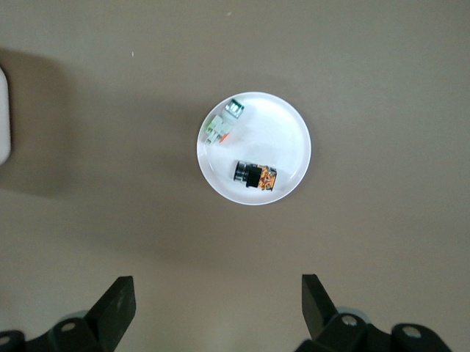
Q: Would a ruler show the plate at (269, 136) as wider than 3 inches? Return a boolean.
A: true
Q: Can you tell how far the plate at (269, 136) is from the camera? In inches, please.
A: 18.4 inches
